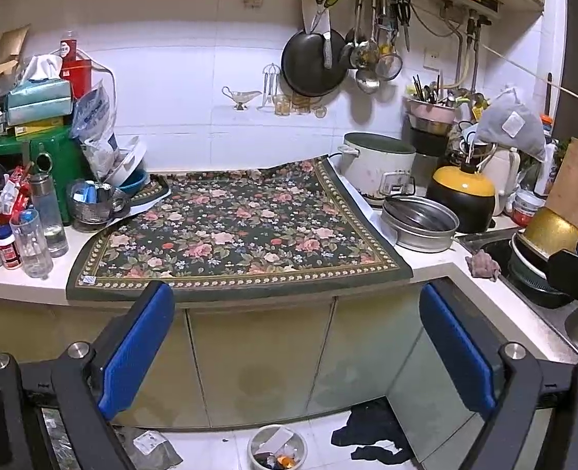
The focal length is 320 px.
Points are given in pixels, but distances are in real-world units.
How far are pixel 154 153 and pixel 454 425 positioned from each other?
3.931 feet

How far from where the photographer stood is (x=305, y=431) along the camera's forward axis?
0.972 m

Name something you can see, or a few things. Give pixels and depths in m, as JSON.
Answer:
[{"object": "counter", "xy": [446, 264], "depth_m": 0.687}, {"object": "rice cooker", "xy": [379, 169], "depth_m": 0.855}, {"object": "green box", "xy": [54, 164], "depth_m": 0.566}, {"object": "floral mat", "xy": [240, 236], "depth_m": 0.731}, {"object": "kettle", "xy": [461, 190], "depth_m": 0.806}]

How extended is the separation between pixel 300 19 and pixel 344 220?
61.8 centimetres

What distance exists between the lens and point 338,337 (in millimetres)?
745

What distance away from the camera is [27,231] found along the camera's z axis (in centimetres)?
46.0

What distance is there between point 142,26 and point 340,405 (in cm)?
137.5

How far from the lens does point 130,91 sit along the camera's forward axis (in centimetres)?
78.2

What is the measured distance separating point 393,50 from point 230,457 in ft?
4.640

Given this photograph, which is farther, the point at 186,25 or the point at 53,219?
the point at 186,25

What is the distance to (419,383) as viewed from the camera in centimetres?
85.1

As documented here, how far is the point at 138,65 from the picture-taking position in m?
0.748

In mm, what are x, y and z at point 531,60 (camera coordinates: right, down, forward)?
(881, -597, 751)

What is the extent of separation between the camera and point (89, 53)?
0.678 meters

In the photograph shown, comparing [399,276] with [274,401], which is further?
[274,401]

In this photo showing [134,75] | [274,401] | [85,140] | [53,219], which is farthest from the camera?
[274,401]

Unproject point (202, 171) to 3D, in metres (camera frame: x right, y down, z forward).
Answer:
(-0.280, -0.200, 0.975)

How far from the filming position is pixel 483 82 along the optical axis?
0.998 m
